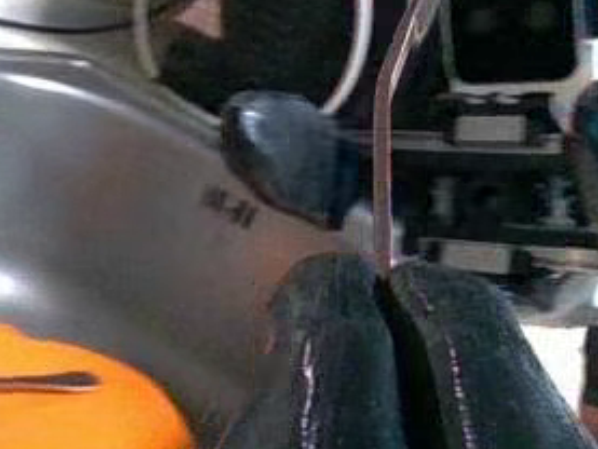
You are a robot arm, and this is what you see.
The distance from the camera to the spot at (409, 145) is 26.5 centimeters.
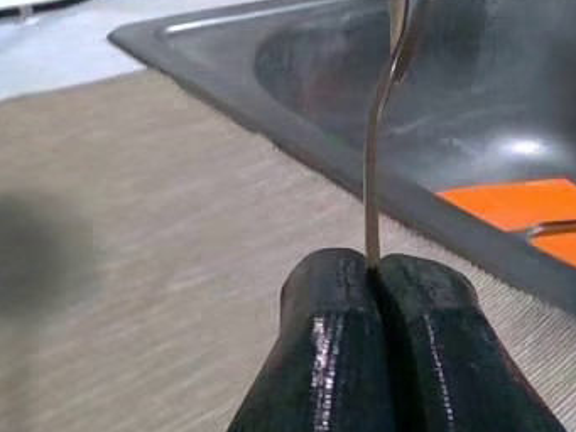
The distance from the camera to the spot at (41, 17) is 42.2 centimeters.
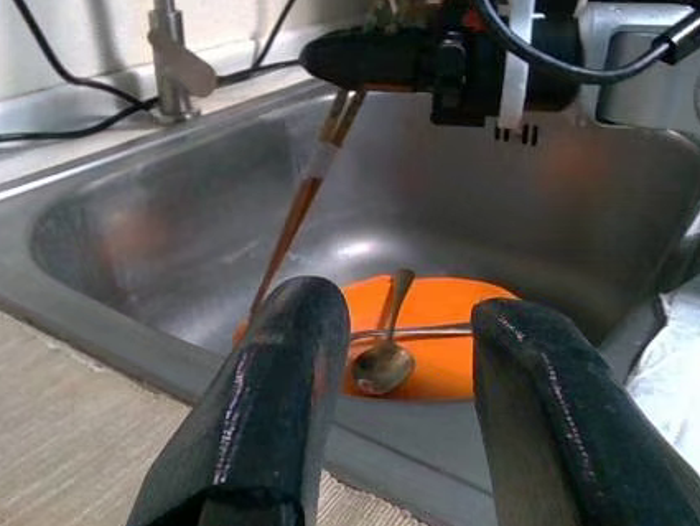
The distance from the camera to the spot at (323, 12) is 79.1 centimeters.
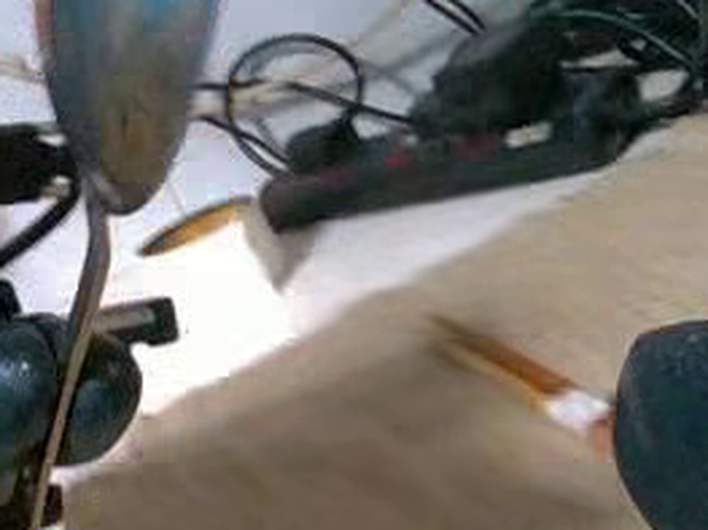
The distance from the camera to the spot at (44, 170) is 28.4 centimeters.
